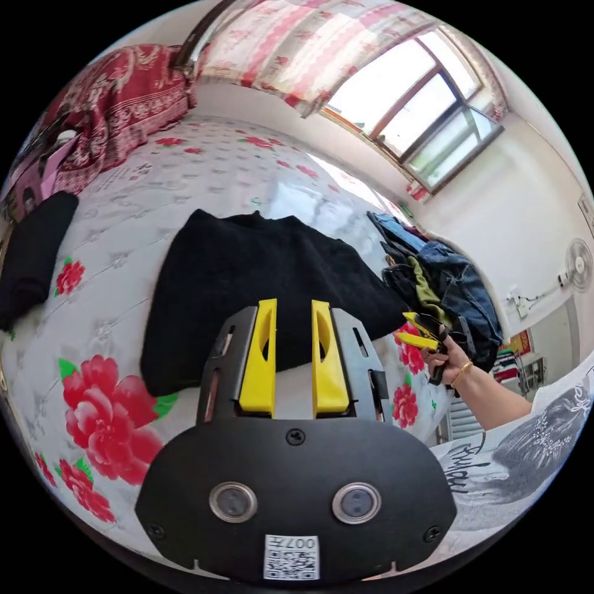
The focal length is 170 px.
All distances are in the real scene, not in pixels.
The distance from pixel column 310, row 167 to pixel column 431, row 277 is 95.4cm.
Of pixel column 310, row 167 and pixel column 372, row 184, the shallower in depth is pixel column 310, row 167.
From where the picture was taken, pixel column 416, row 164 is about 151.1cm away.
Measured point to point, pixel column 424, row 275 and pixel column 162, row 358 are 96.4cm apart.
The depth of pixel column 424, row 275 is 69.6cm.
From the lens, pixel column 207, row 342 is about 23.2cm away.
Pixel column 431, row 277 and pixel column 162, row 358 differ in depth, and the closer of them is pixel column 162, row 358.
